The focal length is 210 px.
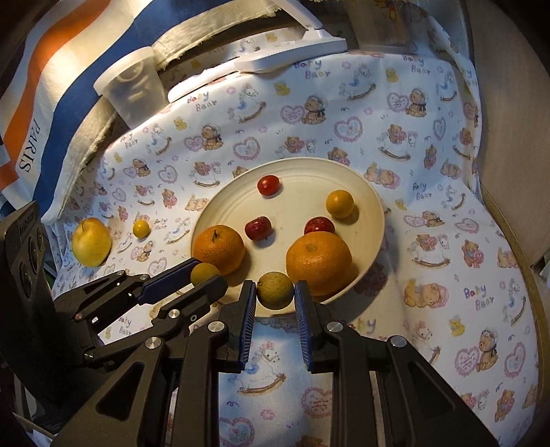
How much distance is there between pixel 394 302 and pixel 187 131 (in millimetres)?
289

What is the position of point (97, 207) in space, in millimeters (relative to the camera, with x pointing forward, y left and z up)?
(330, 381, 53)

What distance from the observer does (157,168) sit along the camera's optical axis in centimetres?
27.4

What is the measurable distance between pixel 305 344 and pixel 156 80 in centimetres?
34.6

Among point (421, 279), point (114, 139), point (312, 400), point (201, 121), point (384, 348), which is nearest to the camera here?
point (384, 348)

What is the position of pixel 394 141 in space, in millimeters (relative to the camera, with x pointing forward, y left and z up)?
(208, -143, 110)

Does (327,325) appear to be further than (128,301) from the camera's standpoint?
No

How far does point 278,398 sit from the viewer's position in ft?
0.396

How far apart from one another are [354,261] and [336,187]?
97mm

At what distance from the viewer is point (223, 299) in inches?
6.74

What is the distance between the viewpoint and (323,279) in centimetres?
13.5

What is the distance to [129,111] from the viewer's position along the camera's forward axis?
0.211 m

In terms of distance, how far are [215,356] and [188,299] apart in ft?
0.204

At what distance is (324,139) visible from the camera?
0.784ft

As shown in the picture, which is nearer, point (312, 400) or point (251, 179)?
point (312, 400)

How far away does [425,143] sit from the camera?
0.193 metres

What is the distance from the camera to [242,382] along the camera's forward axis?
0.135m

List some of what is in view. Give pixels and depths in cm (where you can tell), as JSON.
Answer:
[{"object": "similar brown-green fruit", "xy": [275, 296], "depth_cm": 11.6}, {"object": "yellow apple", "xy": [91, 245]}, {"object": "small yellow fruit", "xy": [141, 229], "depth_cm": 28.0}]
